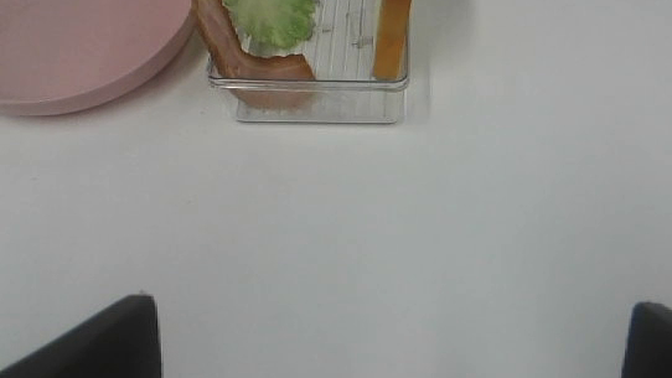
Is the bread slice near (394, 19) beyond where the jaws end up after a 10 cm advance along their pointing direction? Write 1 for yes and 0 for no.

1

